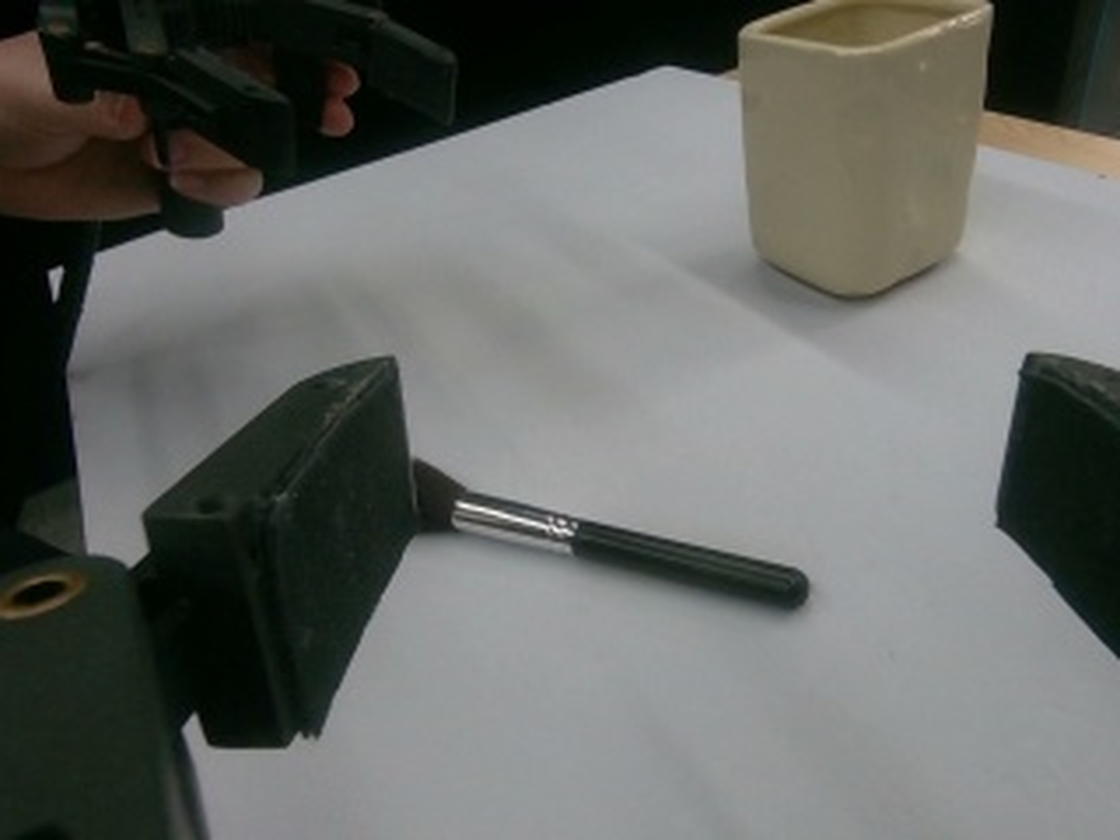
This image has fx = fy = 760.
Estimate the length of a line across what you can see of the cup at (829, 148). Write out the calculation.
Real size ≈ 9.7 cm
Edge pixels: (743, 148), (974, 148)
Size in the image = 974 − 743 = 231 px
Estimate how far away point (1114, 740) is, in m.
0.18
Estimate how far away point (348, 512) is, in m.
0.08
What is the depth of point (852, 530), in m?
0.24
